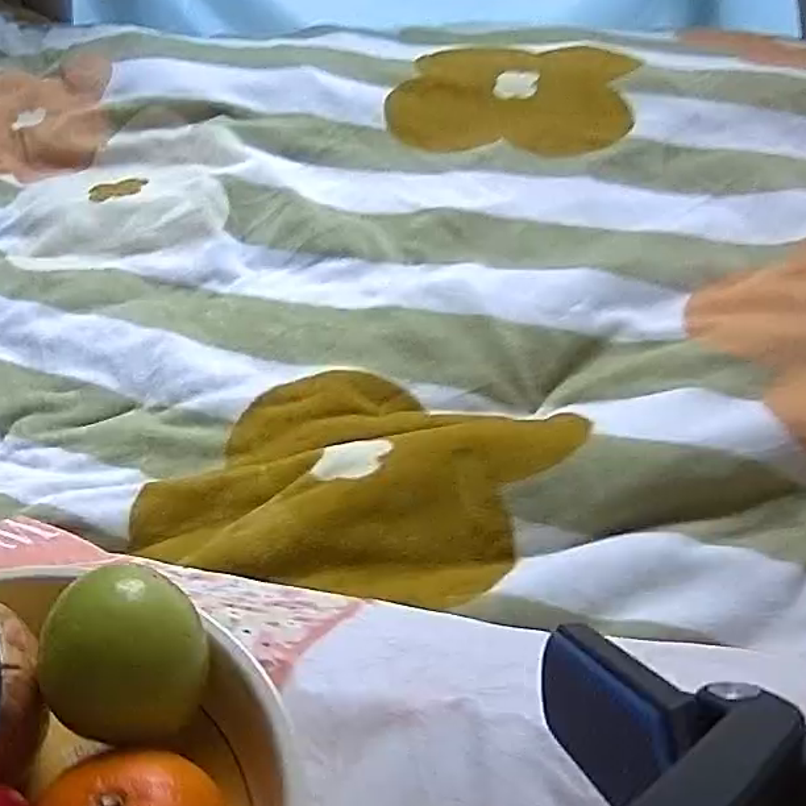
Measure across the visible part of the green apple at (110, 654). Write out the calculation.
True span ≈ 5.2 cm
Opposite edges: (38, 654), (211, 654)
Span in pixels = 211 - 38 = 173 px
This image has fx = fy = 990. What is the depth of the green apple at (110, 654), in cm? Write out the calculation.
Distance = focal length * true span / span in pixels = 990 * 5.2 / 173 = 29.8 cm
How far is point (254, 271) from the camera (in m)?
0.856
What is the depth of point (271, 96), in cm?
103.3
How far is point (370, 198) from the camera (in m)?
0.885
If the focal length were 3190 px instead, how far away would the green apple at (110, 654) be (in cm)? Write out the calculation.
Distance = focal length * true span / span in pixels = 3190 * 5.2 / 173 = 95.9 cm
